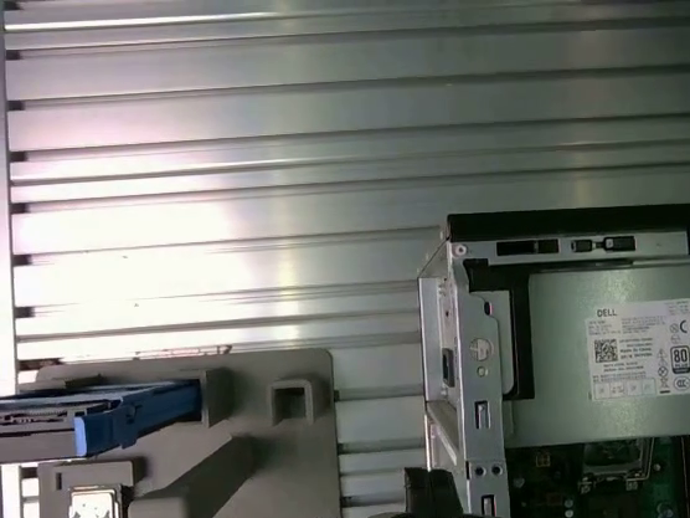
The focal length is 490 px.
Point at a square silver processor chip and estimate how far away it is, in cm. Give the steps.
Pixel: (92, 506)
Edges: (68, 514), (118, 511)
Apparent size = √((118 - 68)² + (514 - 511)²) = 50 px
Physical size ≈ 3.4 cm
Distance = focal length · physical size / apparent size = 490 · 3.4 / 50 = 33.3 cm
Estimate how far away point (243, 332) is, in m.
0.371
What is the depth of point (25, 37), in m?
0.378
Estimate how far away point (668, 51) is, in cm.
39.1
